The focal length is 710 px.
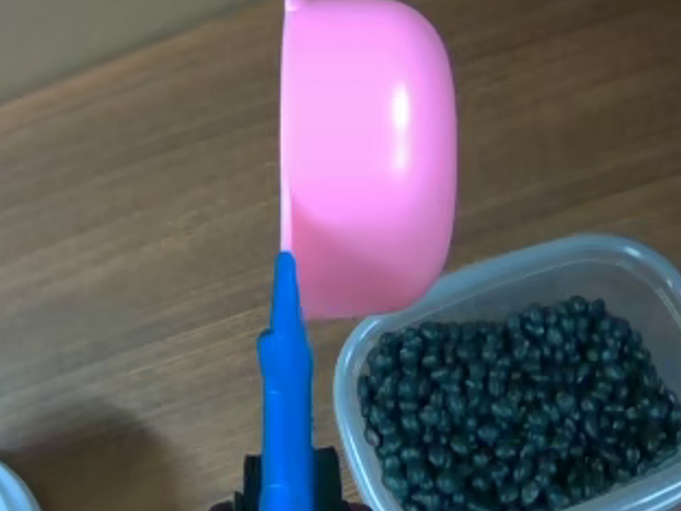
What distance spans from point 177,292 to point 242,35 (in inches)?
7.89

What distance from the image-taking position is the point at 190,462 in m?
0.379

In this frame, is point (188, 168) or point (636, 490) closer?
point (636, 490)

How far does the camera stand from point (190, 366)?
403mm

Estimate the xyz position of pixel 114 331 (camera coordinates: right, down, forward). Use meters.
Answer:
(-0.138, 0.046, 0.420)

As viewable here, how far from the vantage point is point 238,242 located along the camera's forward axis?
0.434 meters

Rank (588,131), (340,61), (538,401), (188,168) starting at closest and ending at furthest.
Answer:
(340,61), (538,401), (588,131), (188,168)

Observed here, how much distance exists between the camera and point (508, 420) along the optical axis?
1.023 ft

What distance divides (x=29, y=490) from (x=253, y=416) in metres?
0.131

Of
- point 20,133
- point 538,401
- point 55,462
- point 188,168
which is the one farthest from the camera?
point 20,133

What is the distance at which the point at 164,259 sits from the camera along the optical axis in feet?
1.432

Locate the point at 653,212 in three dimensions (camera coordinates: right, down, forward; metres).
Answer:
(0.173, -0.024, 0.404)

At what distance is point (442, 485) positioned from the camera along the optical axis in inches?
11.35

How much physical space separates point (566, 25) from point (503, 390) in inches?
10.51

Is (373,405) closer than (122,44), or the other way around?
(373,405)

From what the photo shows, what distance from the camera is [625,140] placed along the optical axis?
0.427 meters

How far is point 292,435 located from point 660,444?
278 millimetres

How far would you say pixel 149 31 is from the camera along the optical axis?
0.517 meters

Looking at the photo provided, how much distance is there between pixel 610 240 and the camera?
321 mm

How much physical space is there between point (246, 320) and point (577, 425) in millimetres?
189

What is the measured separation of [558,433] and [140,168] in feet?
1.019

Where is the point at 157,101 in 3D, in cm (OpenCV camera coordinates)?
(-12.9, -10.9, 49.4)

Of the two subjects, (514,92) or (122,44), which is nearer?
(514,92)
